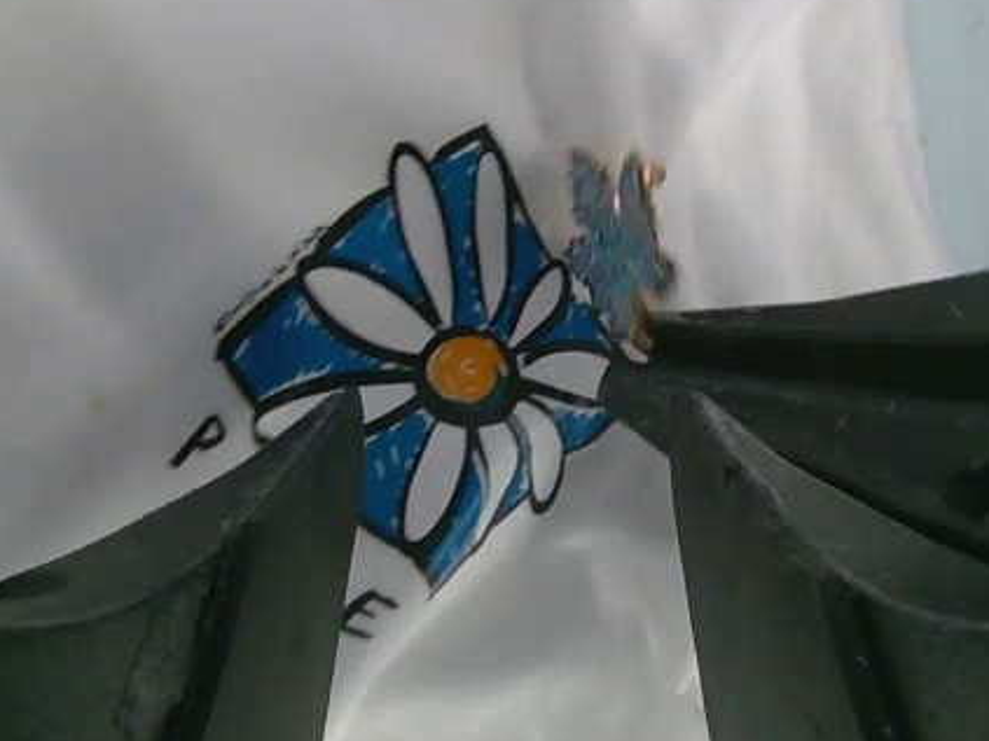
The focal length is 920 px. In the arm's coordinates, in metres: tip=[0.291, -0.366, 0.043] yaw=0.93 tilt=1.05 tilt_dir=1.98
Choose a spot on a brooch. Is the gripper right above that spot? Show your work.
Brooch: at (618, 255)
Where the gripper would land: (423, 401)
Gap right in the picture: about 0.044 m
Gap up in the picture: about 0.026 m
Picture right, in the arm's axes = (cos(yaw), sin(yaw)) = (cos(0.93), sin(0.93)) = (0.598, 0.802)
Picture up, in the arm's axes = (-sin(yaw), cos(yaw)) = (-0.802, 0.598)
Move = gap right * picture right + gap up * picture up = 0.044 * (0.598, 0.802) + 0.026 * (-0.802, 0.598) = (0.005, 0.051) m
New position = tip + move = (0.291, -0.366) + (0.005, 0.051) = (0.296, -0.315) m
Length of the move = sqrt(0.005^2 + 0.051^2) = 0.051 m
Lined up (within 0.02 m)? 0.051 >= 0.02, so no
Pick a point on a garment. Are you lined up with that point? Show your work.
Garment: at (160, 38)
Where the gripper would land: (423, 401)
Gap right in the picture: about -0.048 m
Gap up in the picture: about 0.058 m
Picture right, in the arm's axes = (cos(yaw), sin(yaw)) = (cos(0.93), sin(0.93)) = (0.598, 0.802)
Picture up, in the arm's axes = (-sin(yaw), cos(yaw)) = (-0.802, 0.598)
Move = gap right * picture right + gap up * picture up = -0.048 * (0.598, 0.802) + 0.058 * (-0.802, 0.598) = (-0.075, -0.004) m
New position = tip + move = (0.291, -0.366) + (-0.075, -0.004) = (0.216, -0.370) m
Length of the move = sqrt((-0.075)^2 + (-0.004)^2) = 0.075 m
Lined up (within 0.02 m)? 0.075 >= 0.02, so no
